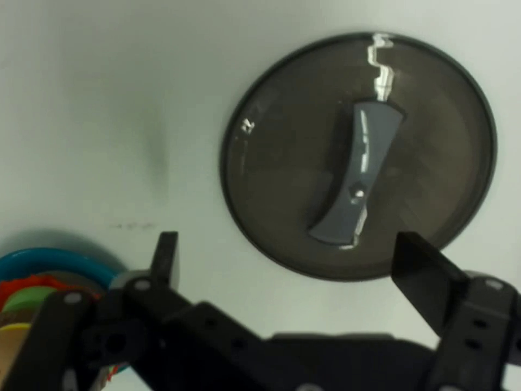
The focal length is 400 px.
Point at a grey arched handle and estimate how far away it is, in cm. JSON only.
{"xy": [376, 117], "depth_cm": 16.6}
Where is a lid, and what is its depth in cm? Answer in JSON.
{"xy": [360, 150], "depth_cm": 17.3}
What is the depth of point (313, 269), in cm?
20.4
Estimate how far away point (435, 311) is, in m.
0.13
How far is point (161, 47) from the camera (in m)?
0.17
